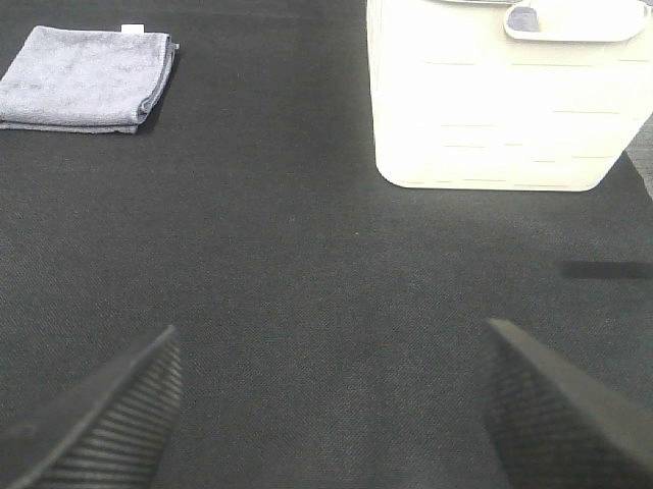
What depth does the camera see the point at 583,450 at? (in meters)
0.081 meters
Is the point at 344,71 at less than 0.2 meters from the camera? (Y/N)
N
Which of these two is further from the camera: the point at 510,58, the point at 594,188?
The point at 594,188
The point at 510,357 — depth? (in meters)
0.101 meters
